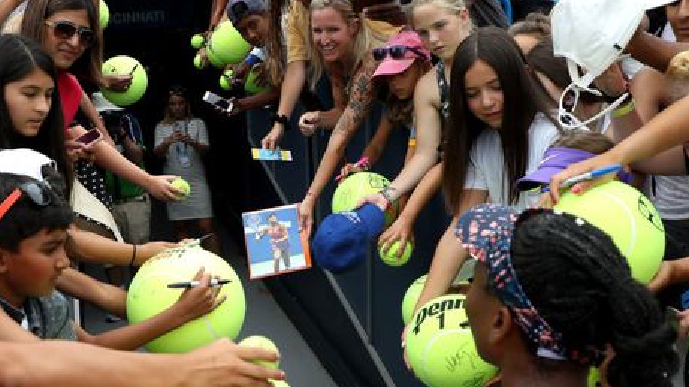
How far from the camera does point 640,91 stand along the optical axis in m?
3.26

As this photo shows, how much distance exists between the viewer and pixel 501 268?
67.9 inches

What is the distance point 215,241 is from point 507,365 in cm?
520

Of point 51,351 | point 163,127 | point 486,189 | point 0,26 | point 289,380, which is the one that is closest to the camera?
point 51,351

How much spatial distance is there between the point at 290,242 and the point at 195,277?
1.12 meters

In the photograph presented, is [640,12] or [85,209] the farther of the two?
[85,209]

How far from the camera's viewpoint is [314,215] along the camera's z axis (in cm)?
541

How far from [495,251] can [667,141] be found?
0.99 metres

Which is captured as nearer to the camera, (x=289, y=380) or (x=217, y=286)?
(x=217, y=286)

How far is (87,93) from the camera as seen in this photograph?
4.64 m

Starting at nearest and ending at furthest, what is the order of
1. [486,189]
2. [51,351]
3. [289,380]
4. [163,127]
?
[51,351], [486,189], [289,380], [163,127]

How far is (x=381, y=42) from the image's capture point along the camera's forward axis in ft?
14.4

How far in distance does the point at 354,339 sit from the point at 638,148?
285 cm

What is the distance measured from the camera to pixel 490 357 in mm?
1852

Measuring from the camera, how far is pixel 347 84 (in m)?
4.67

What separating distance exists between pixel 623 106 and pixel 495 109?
44 cm

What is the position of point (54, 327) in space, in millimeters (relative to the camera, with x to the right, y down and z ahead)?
(-858, 399, 2598)

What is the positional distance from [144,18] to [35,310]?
5394mm

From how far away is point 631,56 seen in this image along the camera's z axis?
3171mm

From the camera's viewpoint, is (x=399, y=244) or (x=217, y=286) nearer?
(x=217, y=286)

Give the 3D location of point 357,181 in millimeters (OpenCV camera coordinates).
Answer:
(56, -51, 3849)

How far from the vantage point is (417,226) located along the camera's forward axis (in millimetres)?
3948

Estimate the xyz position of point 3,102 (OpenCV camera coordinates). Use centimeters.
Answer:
(-122, -33, 312)
